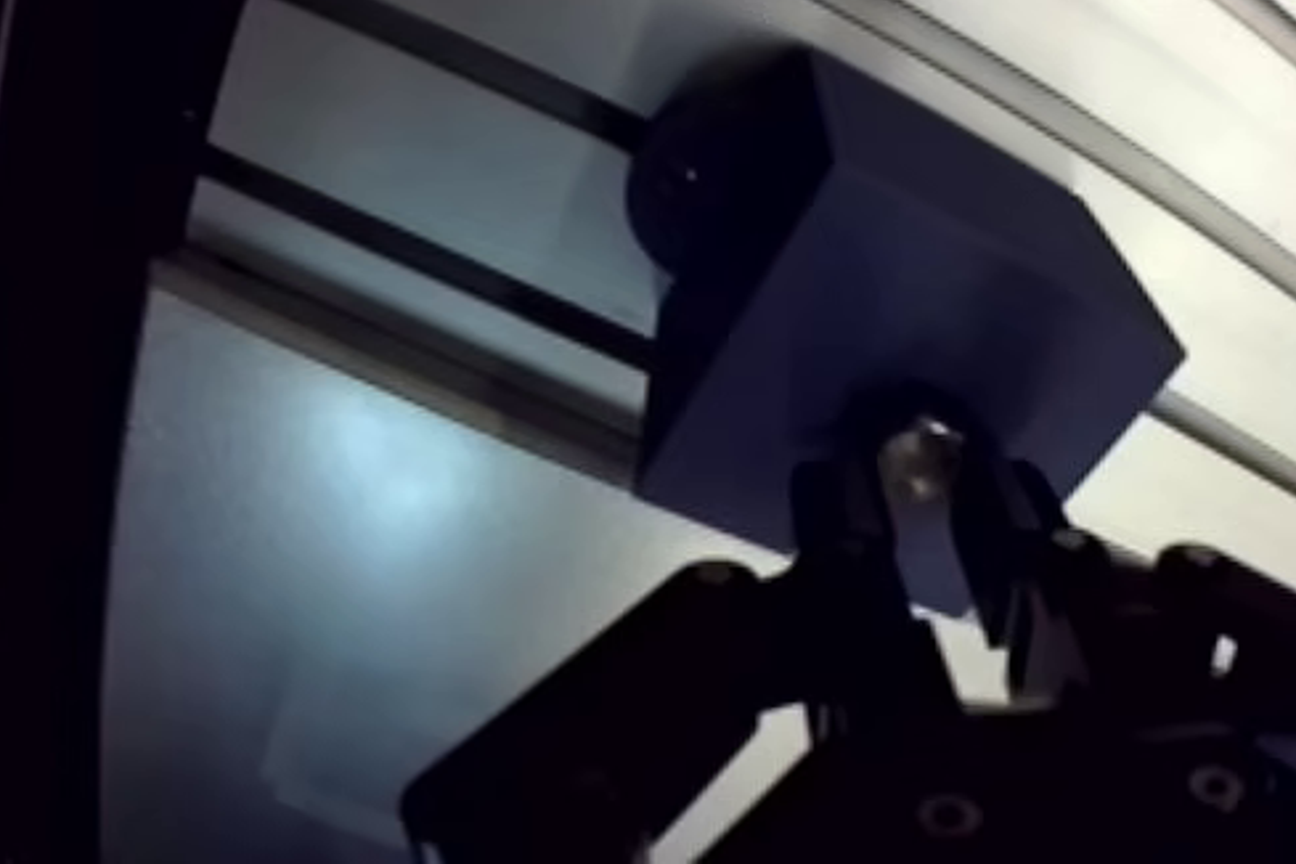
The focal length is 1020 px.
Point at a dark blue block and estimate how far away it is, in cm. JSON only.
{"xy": [891, 263], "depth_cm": 16.4}
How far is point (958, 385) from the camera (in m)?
0.18
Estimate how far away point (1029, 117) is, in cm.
22.7
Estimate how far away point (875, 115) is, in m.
0.19
